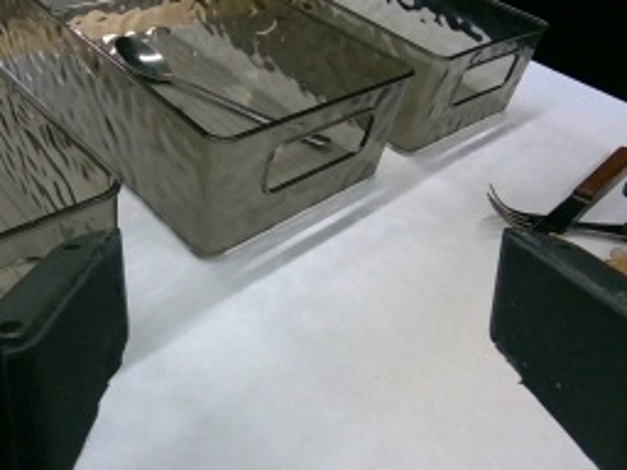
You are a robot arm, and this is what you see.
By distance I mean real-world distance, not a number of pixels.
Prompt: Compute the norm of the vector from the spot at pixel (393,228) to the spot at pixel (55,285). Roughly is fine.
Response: ~27 cm

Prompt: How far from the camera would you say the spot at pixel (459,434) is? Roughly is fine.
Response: ~23 cm

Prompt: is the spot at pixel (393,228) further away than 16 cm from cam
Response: yep

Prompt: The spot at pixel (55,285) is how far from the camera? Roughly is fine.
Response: ~7 cm

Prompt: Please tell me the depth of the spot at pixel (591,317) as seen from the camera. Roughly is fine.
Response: ~8 cm

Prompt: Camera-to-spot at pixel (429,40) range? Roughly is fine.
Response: ~51 cm

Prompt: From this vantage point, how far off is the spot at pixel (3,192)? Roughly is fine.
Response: ~28 cm

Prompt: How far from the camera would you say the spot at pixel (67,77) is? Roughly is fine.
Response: ~30 cm

